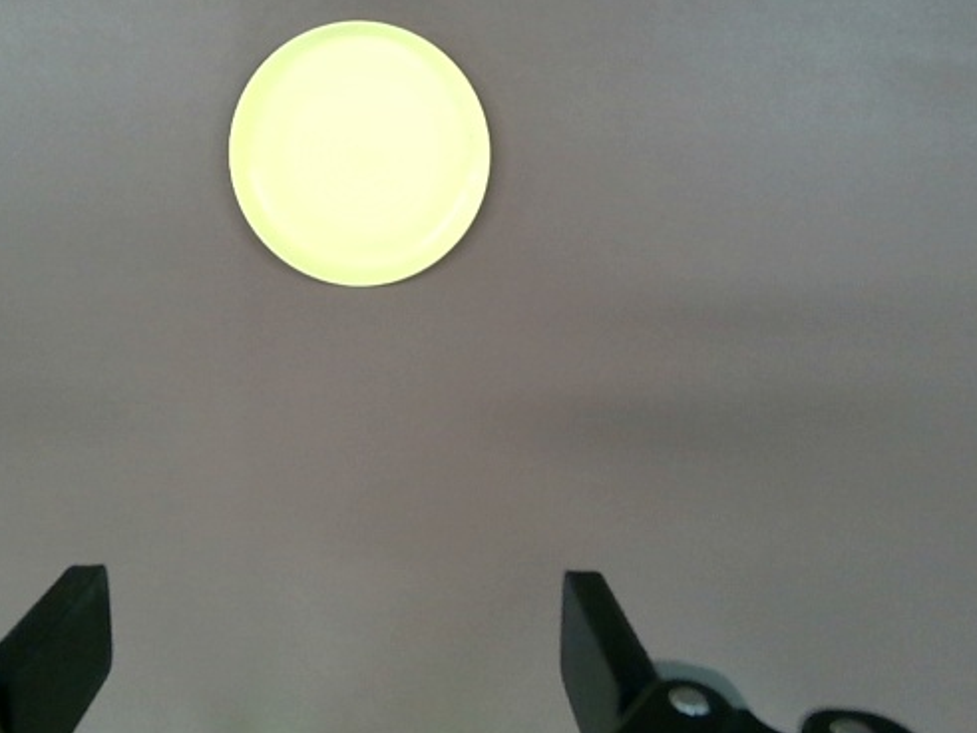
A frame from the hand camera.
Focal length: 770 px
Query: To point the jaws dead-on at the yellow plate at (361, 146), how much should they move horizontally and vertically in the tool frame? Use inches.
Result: left 0.4 in, then up 5.2 in
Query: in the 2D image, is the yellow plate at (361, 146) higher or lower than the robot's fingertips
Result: higher
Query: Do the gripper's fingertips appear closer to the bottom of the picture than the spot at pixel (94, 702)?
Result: no
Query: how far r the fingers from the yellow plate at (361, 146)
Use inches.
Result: ~17.1 in
